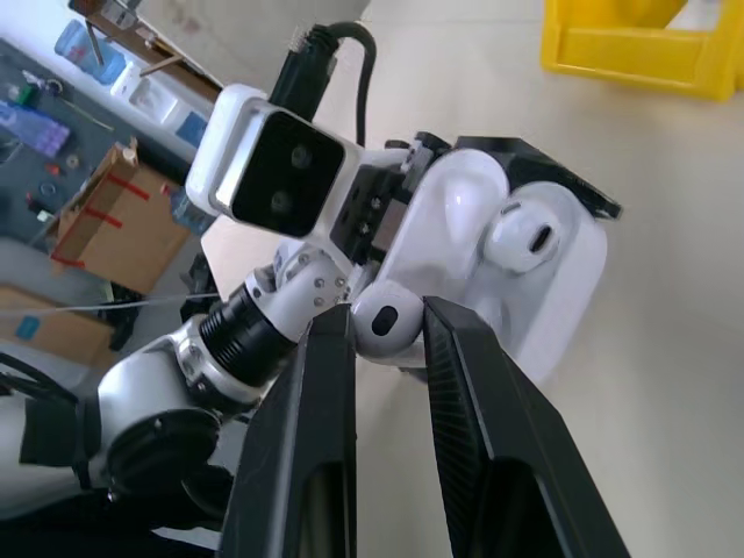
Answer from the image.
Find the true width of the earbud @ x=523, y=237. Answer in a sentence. The earbud @ x=523, y=237 measures 1.7 centimeters across.
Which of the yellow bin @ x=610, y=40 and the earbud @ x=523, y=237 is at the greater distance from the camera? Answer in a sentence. Ranking the yellow bin @ x=610, y=40 and the earbud @ x=523, y=237 by depth, the farther comes out as the yellow bin.
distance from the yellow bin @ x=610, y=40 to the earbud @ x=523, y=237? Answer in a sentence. The actual distance between the yellow bin @ x=610, y=40 and the earbud @ x=523, y=237 is close to 21.1 centimeters.
